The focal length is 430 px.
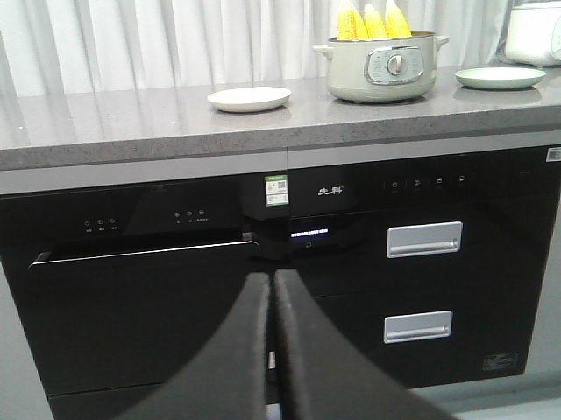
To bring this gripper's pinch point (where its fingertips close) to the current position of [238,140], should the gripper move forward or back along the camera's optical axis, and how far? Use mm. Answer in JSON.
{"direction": "forward", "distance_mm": 706}

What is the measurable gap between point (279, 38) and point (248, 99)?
411 mm

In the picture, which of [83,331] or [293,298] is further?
[83,331]

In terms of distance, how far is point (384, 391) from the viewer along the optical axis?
6.5 cm

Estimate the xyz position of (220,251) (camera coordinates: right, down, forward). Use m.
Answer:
(-0.101, 0.122, 0.895)

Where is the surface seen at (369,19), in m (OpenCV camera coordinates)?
(0.241, -0.417, 1.054)

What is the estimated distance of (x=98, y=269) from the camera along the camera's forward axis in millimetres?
894

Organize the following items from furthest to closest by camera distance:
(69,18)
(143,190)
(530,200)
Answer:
(69,18)
(530,200)
(143,190)

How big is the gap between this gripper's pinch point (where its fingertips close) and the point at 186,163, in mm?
743

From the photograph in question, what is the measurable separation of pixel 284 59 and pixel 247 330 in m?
1.400

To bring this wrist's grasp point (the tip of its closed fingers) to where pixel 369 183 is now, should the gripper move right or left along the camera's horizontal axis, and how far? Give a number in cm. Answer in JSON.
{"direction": "right", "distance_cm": 20.5}

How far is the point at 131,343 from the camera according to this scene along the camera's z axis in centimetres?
97.8

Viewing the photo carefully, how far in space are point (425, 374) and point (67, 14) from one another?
4.644ft

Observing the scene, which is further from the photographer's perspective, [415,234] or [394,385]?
[415,234]

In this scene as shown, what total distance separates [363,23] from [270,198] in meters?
0.498

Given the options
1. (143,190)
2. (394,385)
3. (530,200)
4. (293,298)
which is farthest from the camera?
(530,200)

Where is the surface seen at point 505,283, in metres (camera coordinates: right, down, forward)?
(0.550, 0.214, 1.022)

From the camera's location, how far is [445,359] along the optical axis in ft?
3.605

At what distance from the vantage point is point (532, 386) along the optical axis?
45.96 inches

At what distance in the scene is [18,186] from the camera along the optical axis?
82.3cm

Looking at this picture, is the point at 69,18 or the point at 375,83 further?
the point at 69,18

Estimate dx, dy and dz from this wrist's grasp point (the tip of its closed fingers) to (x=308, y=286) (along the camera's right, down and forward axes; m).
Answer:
(0.086, 0.182, 0.856)

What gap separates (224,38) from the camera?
134.8 centimetres

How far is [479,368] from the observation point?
3.680ft

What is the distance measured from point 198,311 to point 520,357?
0.825 metres

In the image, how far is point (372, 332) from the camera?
104.4 cm

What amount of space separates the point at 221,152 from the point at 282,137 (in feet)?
0.398
